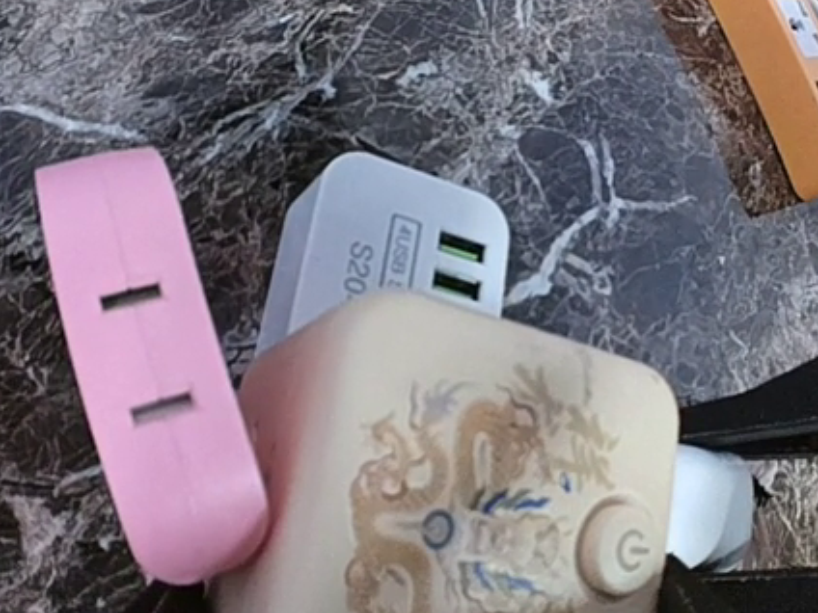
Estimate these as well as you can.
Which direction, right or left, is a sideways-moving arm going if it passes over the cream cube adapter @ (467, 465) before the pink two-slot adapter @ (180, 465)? Left
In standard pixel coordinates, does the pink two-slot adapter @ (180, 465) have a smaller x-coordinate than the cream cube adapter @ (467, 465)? Yes
